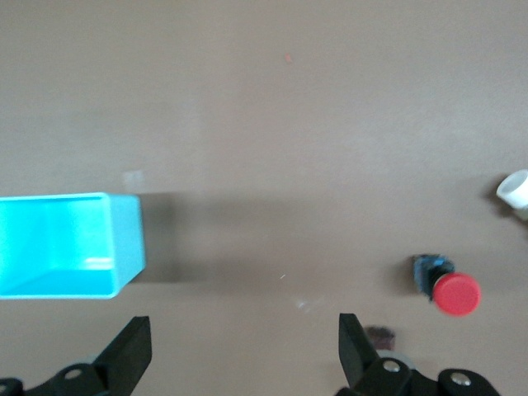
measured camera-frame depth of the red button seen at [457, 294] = 0.285 m.
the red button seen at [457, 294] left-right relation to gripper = Right.
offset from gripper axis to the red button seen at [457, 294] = 0.182 m right, 0.032 m down.
